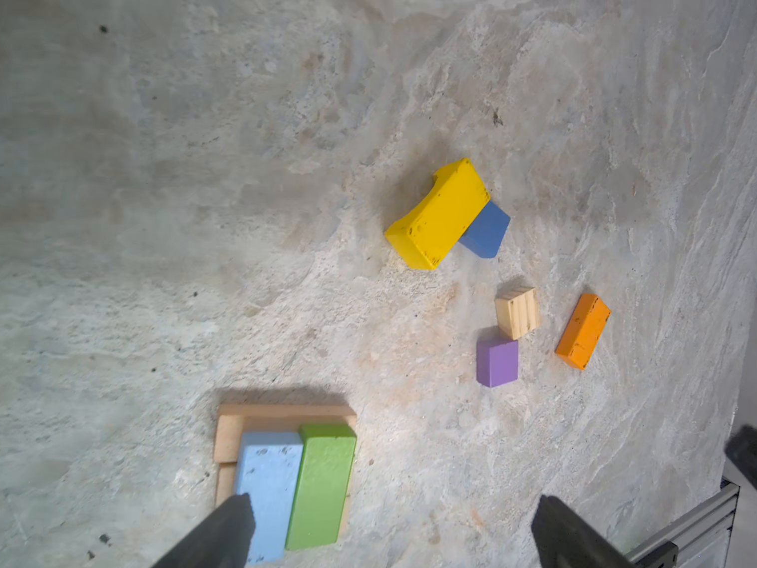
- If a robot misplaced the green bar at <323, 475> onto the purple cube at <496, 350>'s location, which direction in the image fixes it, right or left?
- left
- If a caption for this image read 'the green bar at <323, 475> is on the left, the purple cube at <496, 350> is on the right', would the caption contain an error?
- no
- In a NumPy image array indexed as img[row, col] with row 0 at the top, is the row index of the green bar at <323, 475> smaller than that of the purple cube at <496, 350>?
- no
